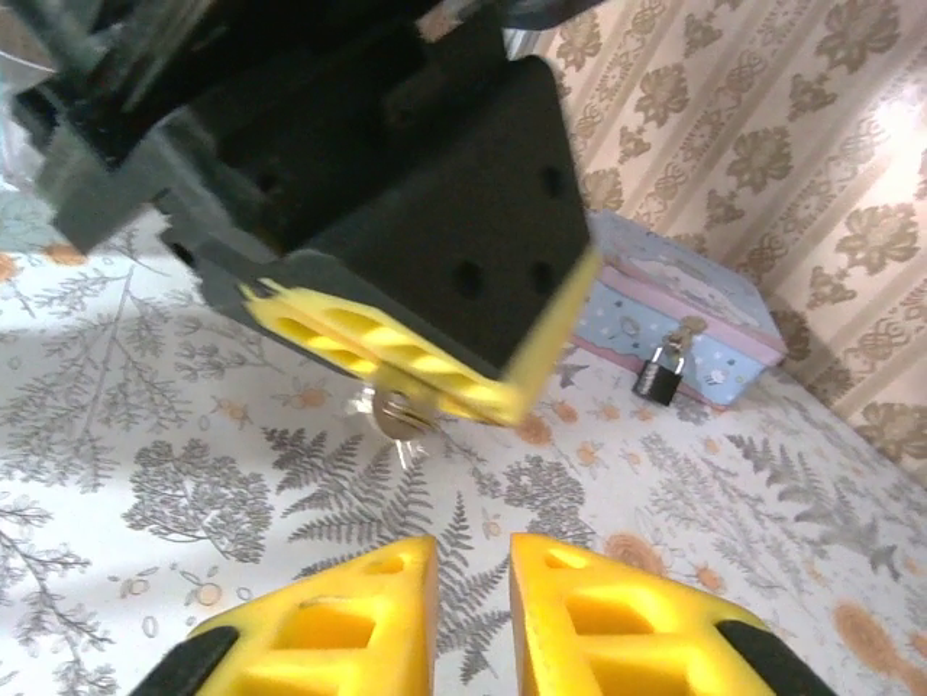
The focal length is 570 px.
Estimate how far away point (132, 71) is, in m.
0.07
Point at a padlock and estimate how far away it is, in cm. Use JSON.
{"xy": [658, 383], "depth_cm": 45.5}
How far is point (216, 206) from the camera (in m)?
0.07
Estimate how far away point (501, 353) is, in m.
0.09
